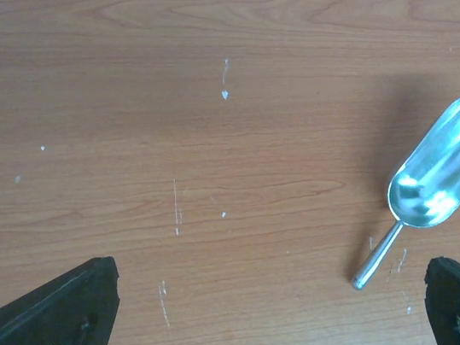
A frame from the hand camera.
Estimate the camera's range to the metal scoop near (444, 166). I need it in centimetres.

27.6

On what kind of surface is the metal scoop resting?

The metal scoop is resting on a wood-grained surface.

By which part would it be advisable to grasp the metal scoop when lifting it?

By its slender handle.

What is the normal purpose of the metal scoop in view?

It is normally used to pick up and transfer loose material, such as flour, grain or ice.

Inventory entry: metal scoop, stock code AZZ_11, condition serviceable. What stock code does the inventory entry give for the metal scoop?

AZZ_11

